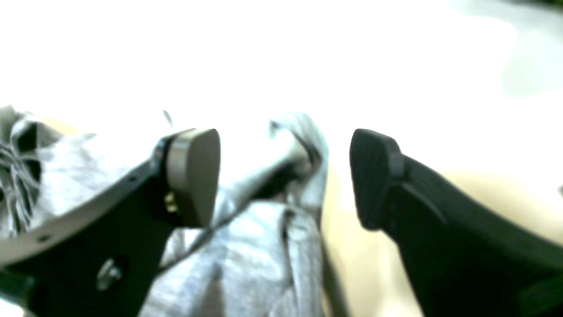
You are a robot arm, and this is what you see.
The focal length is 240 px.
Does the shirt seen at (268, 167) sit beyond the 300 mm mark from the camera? No.
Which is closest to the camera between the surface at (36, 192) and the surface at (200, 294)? The surface at (200, 294).
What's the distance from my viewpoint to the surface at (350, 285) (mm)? Around 181 mm.
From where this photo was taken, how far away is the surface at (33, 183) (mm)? Around 196 mm.
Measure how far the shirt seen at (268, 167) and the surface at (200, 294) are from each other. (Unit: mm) Around 102 mm.
